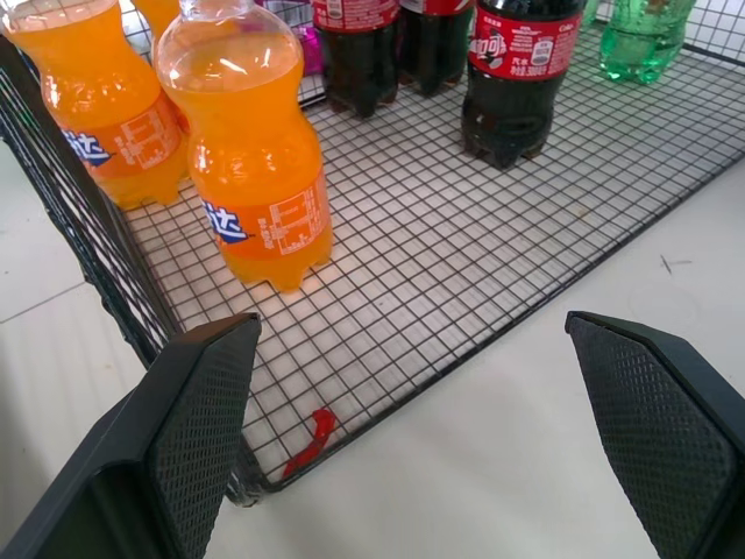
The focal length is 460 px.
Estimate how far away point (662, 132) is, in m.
0.34
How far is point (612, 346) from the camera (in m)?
0.09
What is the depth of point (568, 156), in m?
0.33
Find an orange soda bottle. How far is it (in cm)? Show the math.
Pixel: (248, 162)
Edges: (189, 160), (309, 122)
Apparent size = √((309 − 189)² + (160 − 122)²) = 126 px
Real size ≈ 5.6 cm
Depth = focal length × real size ÷ apparent size = 460 × 5.6 ÷ 126 = 20.4 cm
